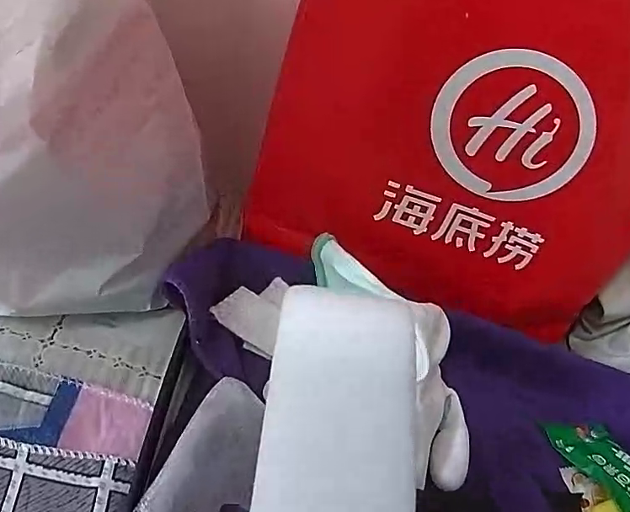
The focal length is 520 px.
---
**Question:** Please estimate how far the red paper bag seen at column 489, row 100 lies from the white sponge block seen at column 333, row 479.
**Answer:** 20.2 centimetres

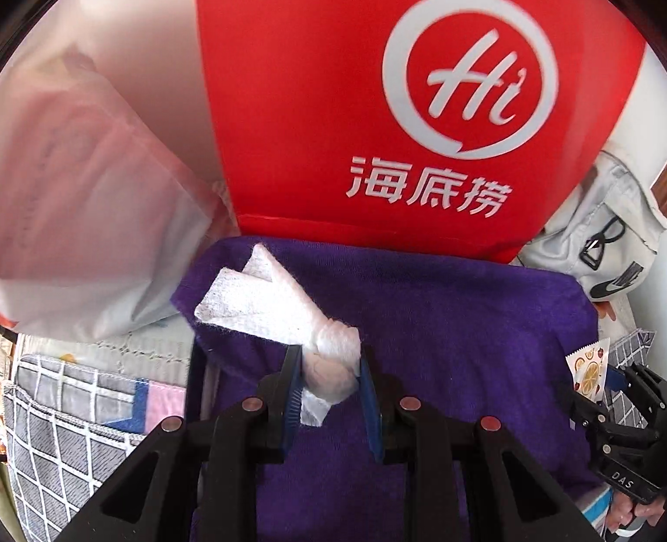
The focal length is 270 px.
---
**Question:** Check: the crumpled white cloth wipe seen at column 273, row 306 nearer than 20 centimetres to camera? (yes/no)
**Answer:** yes

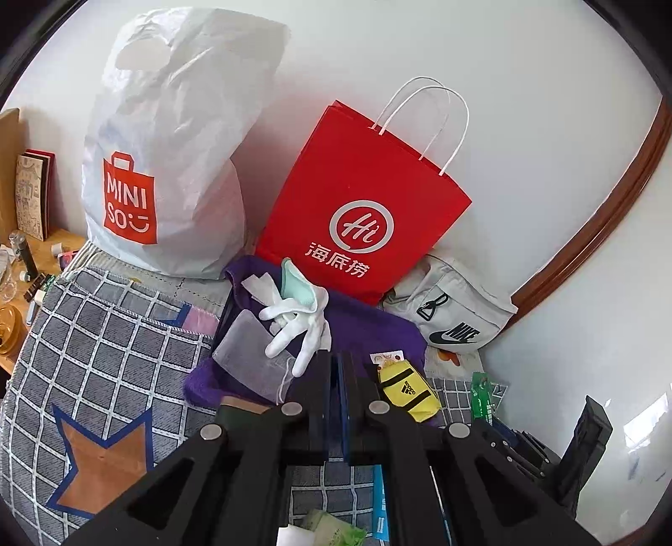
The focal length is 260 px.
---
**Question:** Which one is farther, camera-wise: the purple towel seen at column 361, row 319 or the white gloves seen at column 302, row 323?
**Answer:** the purple towel

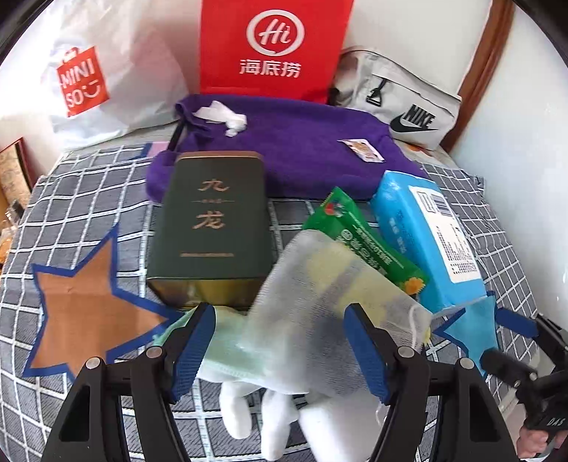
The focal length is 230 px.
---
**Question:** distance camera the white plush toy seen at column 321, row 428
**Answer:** 8.4 centimetres

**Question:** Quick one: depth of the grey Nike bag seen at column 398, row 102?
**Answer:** 35.4 centimetres

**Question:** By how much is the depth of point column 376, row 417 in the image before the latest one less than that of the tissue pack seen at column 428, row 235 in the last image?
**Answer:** 10.7 centimetres

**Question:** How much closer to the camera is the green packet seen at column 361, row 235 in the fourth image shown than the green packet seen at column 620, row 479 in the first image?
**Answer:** 5.9 centimetres

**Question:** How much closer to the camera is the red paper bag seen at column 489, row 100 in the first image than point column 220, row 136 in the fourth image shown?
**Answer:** 6.2 centimetres

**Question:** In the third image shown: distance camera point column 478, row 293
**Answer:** 44.8 centimetres

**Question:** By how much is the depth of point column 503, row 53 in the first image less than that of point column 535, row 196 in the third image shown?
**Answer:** 19.2 centimetres

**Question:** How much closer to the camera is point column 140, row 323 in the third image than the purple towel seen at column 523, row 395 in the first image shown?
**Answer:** 6.1 centimetres

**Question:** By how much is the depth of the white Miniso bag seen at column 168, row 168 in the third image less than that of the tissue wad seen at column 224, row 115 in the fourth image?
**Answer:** 13.4 centimetres

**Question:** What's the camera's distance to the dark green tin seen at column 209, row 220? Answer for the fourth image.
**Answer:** 13.8 centimetres

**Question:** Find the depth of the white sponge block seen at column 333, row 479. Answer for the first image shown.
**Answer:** 8.3 centimetres

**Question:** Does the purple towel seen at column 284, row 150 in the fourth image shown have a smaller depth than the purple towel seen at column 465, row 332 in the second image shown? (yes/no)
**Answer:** no

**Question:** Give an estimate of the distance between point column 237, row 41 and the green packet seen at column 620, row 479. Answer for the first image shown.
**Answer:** 36.4 centimetres

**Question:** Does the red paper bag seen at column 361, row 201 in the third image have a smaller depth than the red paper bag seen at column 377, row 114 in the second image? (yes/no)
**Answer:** no

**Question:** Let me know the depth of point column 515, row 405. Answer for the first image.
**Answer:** 30.5 centimetres

